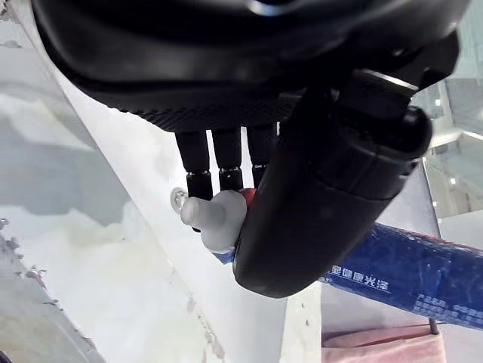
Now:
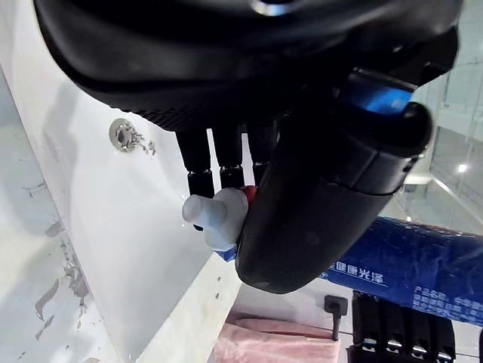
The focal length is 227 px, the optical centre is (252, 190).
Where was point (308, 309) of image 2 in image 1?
[393, 311]
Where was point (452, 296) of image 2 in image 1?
moved
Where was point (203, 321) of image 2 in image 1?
[303, 351]
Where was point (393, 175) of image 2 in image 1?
on the gripper
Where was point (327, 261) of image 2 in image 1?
on the gripper
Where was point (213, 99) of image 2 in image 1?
on the gripper
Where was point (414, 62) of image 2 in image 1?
on the gripper
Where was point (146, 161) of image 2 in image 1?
hidden
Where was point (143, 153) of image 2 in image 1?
hidden
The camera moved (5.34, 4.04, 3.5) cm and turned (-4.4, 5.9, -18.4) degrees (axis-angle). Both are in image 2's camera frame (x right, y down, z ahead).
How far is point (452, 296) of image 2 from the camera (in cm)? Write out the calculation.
Match in image 1: it moved, so can't triangulate
Depth ≈ 9.4 cm
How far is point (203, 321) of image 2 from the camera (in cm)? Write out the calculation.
Match in image 1: (303, 351)
Lens distortion: small
Corrected for the turn = (303, 351) rotated by (4.4, -5.9, 18.4) degrees = (230, 329)
Parallax in x = 230 - 203 = 27 px
Pixels from centre = 230 - 252 = -22 px
Depth = (focal length * move right - pixels from centre * move ahead) / parallax = (227 * 5.34 - (-22) * 3.5) / 27 = (1212.18 - (-77)) / 27 = 1289.18 / 27 = 47.7 cm
